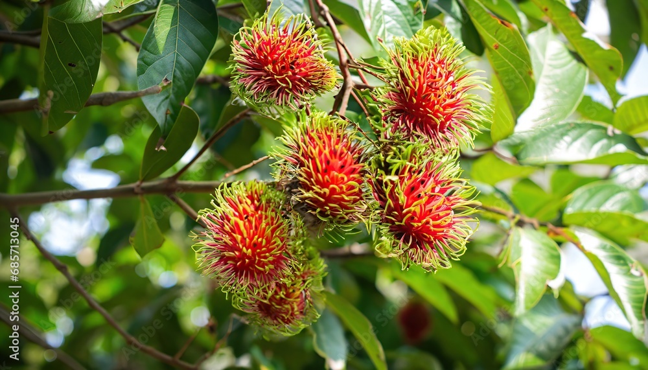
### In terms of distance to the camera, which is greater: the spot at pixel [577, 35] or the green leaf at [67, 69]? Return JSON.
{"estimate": "spot at pixel [577, 35]"}

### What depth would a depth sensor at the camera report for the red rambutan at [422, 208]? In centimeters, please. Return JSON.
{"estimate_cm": 36.8}

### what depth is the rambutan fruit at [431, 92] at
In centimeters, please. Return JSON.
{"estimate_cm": 37.8}

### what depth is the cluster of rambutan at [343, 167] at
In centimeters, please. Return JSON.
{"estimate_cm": 37.4}

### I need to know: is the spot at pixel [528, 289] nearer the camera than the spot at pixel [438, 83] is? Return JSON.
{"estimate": false}

